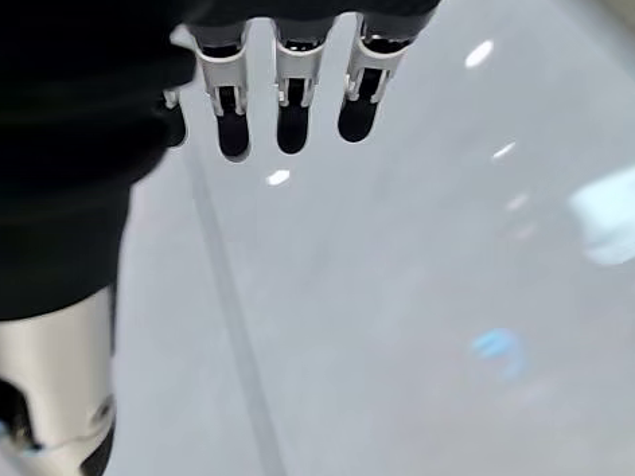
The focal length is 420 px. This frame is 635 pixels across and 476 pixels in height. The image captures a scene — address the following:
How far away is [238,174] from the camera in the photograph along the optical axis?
0.63m

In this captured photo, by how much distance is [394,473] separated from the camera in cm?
48.8

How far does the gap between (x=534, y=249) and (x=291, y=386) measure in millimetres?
331

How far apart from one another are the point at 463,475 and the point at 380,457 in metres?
0.09

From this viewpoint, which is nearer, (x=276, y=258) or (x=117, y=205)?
(x=117, y=205)

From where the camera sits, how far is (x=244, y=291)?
579 millimetres

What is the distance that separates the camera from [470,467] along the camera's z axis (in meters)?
0.48

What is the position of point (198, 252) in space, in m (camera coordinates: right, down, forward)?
(-0.175, 0.021, 0.603)

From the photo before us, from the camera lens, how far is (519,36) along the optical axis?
614 mm

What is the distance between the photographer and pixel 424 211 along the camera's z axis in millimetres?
568

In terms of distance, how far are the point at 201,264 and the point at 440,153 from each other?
1.179ft

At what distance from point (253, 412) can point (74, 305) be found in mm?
500

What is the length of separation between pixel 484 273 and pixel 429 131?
202mm

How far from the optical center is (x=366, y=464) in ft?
1.62

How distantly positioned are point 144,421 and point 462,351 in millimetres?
409

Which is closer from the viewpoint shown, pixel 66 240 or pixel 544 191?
pixel 66 240

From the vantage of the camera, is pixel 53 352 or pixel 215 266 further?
pixel 215 266

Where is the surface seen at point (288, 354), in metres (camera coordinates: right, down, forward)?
(-0.038, 0.150, 0.546)

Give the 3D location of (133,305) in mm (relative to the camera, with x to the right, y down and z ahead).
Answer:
(-268, 99, 588)

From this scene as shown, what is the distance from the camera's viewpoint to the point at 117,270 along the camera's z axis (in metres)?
0.09

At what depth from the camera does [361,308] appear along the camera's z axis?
0.55 meters
